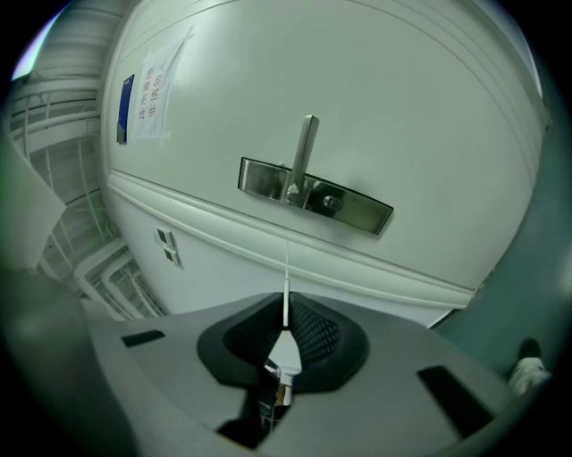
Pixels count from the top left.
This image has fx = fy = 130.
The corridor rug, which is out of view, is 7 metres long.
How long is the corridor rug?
The corridor rug is 7 metres long.
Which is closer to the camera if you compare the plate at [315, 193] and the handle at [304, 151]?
handle
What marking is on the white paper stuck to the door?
Red written characters
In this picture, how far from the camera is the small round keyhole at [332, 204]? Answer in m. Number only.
0.259
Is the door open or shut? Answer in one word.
Shut
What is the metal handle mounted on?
A pale door
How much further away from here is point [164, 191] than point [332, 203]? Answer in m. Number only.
0.087
